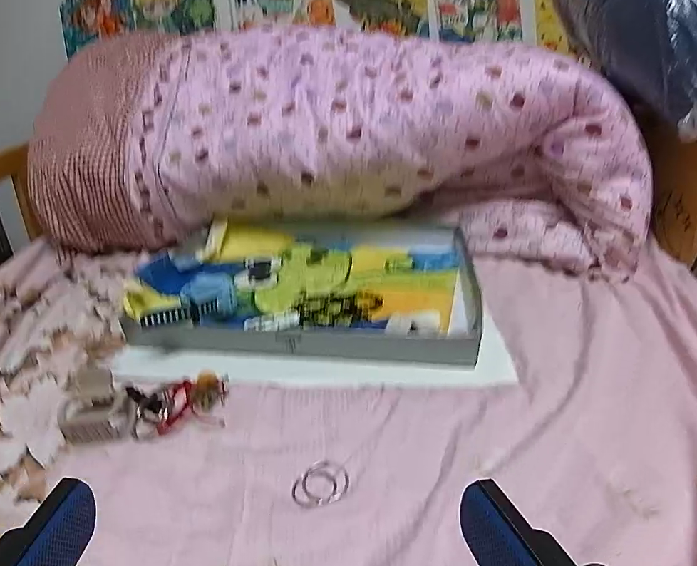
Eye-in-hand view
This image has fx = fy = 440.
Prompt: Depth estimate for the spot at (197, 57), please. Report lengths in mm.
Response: 596 millimeters.

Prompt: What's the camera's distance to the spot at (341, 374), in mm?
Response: 366 millimeters.

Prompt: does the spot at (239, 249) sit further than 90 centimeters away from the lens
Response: No.

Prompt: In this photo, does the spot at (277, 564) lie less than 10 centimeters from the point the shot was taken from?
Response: No.

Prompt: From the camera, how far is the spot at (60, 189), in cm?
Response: 55.8 centimeters.

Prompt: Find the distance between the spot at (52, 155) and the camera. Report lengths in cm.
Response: 56.1 centimeters.

